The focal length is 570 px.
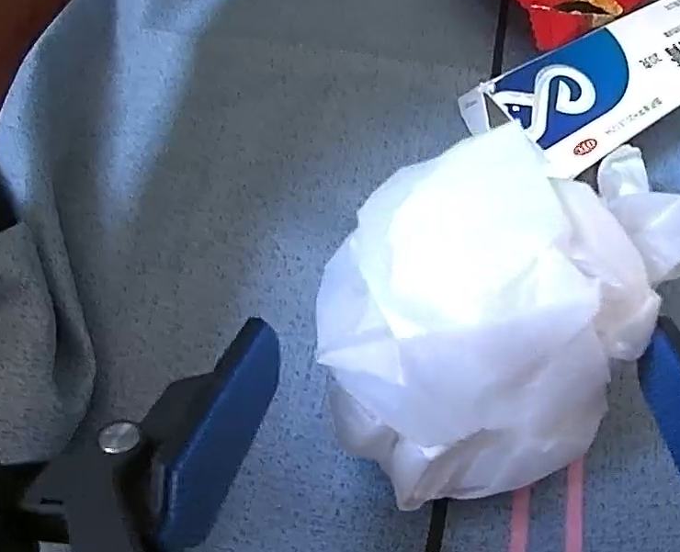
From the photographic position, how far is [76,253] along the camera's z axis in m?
0.169

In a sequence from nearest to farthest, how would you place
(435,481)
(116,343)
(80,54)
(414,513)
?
(435,481), (414,513), (116,343), (80,54)

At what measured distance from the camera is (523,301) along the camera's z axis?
90 mm

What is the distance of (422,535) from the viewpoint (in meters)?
0.130

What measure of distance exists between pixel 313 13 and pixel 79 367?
156 millimetres

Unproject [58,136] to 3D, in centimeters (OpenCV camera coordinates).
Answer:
(-10.1, -4.4, 17.8)

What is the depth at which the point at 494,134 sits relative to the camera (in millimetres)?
108

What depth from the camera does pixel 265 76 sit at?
0.194 m

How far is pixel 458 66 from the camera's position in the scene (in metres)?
0.191

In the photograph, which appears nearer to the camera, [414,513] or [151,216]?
[414,513]

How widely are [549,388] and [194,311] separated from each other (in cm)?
10.3

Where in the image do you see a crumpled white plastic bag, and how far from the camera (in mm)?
(480, 315), 91 mm

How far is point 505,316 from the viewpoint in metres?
0.090

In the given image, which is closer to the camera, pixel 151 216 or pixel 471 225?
pixel 471 225

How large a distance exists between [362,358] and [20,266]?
3.55 inches

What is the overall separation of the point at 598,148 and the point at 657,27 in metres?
0.067

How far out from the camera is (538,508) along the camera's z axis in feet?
0.429

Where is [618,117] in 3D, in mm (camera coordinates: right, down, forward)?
(86, -48, 154)
